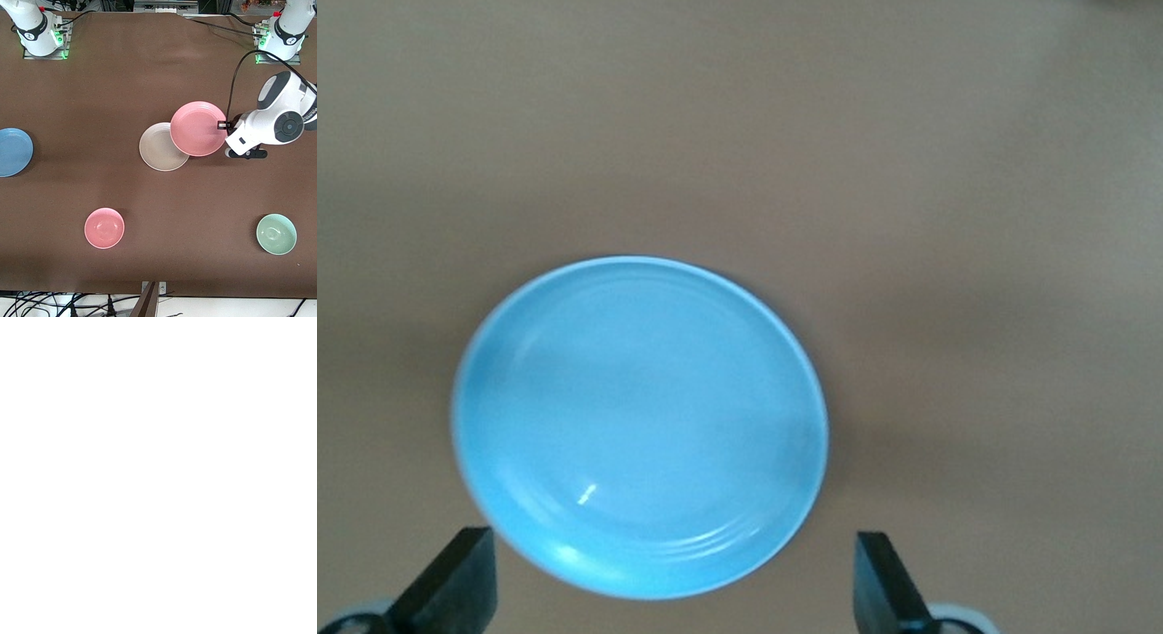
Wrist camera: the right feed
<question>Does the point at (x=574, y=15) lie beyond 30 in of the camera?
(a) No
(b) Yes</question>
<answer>a</answer>
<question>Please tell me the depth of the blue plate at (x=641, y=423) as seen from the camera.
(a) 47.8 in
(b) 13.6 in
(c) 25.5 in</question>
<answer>b</answer>
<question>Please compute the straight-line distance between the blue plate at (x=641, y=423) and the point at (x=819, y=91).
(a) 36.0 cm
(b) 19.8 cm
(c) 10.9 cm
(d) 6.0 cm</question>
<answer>b</answer>
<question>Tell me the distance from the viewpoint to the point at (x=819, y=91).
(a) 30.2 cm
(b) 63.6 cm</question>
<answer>a</answer>
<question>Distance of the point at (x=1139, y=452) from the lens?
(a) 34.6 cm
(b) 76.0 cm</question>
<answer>a</answer>
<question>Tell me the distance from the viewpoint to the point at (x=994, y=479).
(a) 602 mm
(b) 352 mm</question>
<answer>b</answer>
